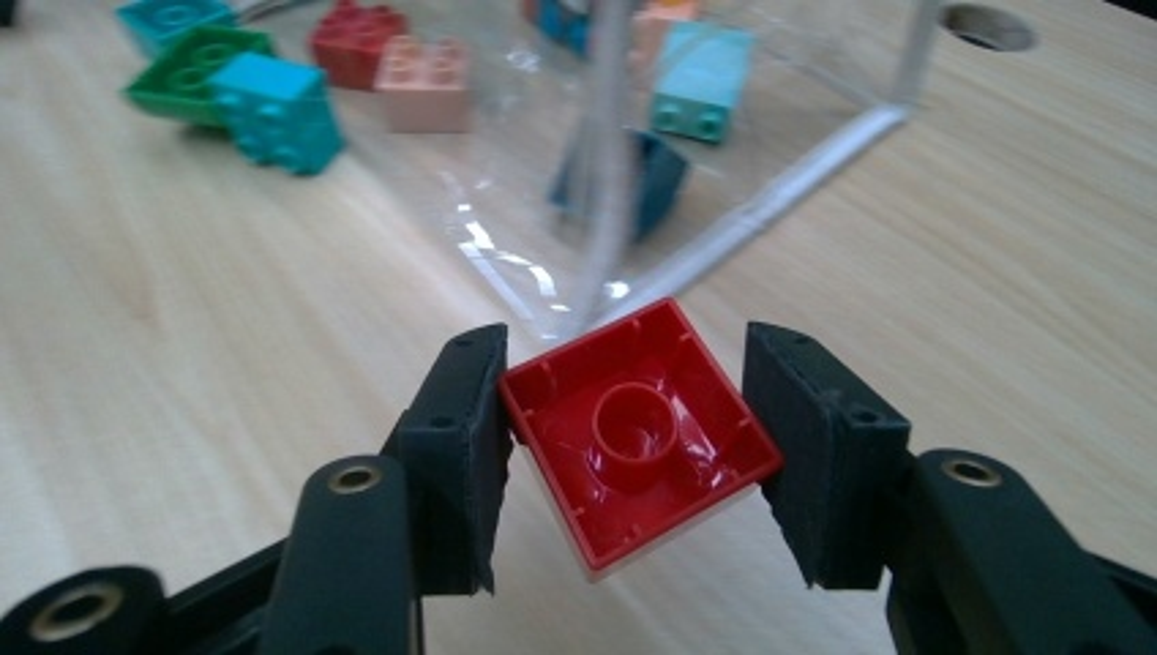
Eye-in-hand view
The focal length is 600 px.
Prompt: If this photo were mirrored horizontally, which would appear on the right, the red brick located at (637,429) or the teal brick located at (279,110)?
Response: The teal brick

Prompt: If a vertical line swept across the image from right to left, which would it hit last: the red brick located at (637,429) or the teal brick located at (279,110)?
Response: The teal brick

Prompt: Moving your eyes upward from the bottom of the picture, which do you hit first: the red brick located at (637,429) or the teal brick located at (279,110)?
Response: The red brick

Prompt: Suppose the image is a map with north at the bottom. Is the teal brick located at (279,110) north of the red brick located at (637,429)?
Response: No

